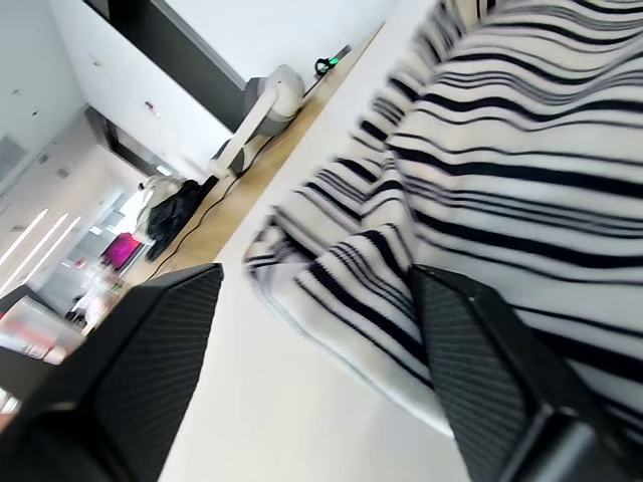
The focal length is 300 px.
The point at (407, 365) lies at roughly 9.4 centimeters from the camera.
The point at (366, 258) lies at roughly 10.1 centimeters from the camera.
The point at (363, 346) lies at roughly 9.7 centimeters from the camera.
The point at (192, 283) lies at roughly 8.1 centimeters from the camera.
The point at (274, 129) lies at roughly 63.5 centimeters from the camera.
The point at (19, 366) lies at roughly 57.0 centimeters from the camera.
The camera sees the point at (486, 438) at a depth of 6.1 centimeters.
